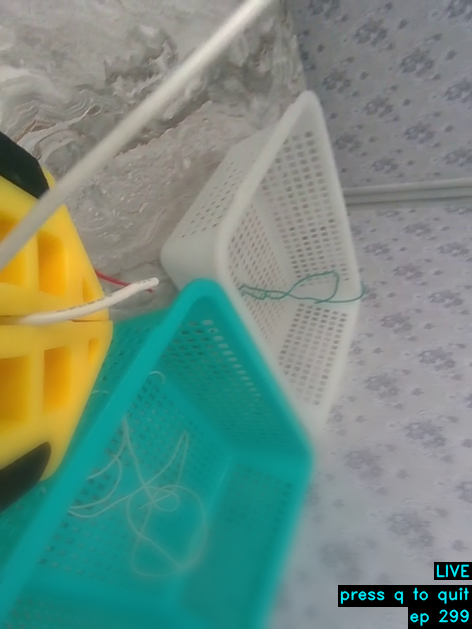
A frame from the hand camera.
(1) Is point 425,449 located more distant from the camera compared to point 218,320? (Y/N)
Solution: Y.
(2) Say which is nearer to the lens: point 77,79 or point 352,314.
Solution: point 77,79
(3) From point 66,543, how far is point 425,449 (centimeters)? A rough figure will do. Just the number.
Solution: 41
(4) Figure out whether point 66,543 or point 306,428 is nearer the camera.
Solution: point 66,543
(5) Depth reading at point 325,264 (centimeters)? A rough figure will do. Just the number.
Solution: 58
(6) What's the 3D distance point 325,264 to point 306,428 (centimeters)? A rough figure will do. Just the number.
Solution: 25
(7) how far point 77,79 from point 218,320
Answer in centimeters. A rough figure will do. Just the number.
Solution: 21
